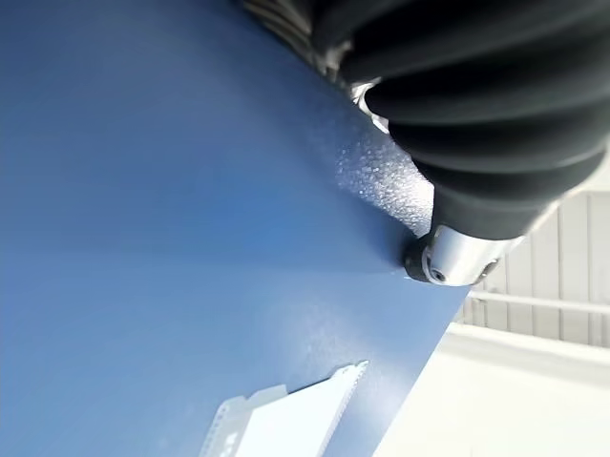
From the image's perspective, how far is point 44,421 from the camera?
64mm

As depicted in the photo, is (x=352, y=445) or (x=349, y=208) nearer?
(x=349, y=208)

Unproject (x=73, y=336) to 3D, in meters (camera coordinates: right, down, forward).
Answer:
(-0.048, 0.023, 0.063)

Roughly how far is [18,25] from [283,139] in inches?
1.93

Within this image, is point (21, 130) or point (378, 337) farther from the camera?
point (378, 337)

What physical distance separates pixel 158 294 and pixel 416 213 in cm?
9.6

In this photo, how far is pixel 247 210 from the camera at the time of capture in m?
0.076

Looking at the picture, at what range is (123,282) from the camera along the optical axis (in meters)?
0.066

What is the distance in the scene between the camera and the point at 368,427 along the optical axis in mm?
164

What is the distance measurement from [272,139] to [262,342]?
0.200 feet

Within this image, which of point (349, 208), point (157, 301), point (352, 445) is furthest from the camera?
point (352, 445)

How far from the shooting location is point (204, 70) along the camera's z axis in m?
0.063

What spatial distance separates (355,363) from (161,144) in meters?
0.115

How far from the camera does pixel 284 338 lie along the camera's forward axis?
9.8cm

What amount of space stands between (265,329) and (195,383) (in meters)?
0.024

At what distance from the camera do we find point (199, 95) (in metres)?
0.063

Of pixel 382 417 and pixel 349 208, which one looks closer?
pixel 349 208

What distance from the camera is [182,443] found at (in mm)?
89

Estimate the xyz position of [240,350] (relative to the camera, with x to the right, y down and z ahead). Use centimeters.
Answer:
(-1.9, 3.7, 8.9)

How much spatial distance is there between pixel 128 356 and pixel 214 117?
0.058m

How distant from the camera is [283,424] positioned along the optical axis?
0.379ft

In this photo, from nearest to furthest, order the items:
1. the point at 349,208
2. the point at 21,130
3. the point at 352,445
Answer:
the point at 21,130, the point at 349,208, the point at 352,445

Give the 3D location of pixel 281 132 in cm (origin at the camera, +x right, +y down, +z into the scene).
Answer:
(-0.6, -2.4, 7.6)
